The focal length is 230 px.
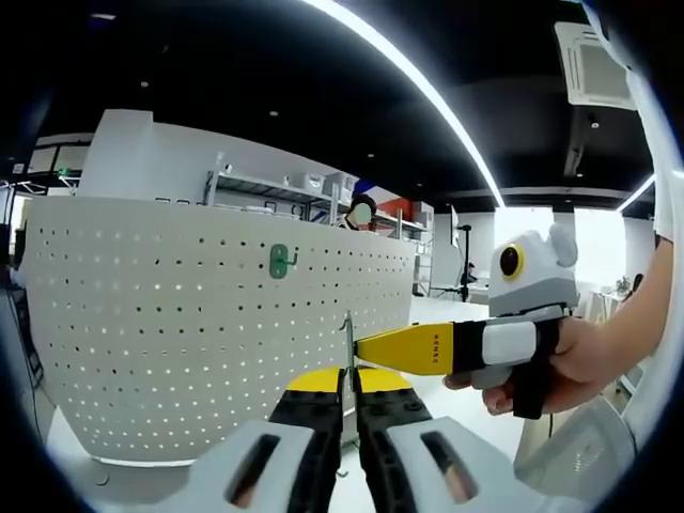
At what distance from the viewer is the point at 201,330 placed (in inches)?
8.55

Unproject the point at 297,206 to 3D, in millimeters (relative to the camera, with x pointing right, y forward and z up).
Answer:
(-673, 3108, 774)

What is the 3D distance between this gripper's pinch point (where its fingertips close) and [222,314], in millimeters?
180

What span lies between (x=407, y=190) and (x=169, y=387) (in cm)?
508.7

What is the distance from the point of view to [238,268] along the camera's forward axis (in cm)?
24.8

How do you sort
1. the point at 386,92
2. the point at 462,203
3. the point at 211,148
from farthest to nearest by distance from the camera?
the point at 462,203 → the point at 211,148 → the point at 386,92

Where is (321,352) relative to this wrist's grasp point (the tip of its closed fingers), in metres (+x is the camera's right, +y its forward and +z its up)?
(-0.036, 0.218, -0.095)

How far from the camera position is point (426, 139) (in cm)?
283.3

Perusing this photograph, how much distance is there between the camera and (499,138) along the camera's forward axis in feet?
8.026

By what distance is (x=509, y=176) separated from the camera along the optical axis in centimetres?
349.6

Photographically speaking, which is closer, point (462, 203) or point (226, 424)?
point (226, 424)

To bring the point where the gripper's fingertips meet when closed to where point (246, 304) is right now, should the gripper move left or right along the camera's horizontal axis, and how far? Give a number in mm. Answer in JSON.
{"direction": "left", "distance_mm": 118}

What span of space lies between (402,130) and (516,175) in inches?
109.61

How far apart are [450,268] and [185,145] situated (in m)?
5.689

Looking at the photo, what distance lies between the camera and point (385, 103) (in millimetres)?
2136

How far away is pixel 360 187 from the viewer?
3.952 metres

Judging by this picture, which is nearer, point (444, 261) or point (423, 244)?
point (423, 244)

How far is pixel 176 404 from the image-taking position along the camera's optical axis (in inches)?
7.14

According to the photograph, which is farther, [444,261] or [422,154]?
[444,261]

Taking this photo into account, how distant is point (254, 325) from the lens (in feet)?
0.866

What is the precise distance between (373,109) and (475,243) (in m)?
4.207

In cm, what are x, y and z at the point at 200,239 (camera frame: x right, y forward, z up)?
(-16.0, 21.3, 2.4)

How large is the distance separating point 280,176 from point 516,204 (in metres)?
5.259

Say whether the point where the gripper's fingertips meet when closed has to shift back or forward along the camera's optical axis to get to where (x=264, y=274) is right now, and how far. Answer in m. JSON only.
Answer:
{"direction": "forward", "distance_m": 0.147}

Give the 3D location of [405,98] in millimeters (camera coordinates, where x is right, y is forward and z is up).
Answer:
(689, 2023, 1849)

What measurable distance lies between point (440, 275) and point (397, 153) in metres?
3.246

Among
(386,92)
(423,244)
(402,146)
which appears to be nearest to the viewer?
(386,92)
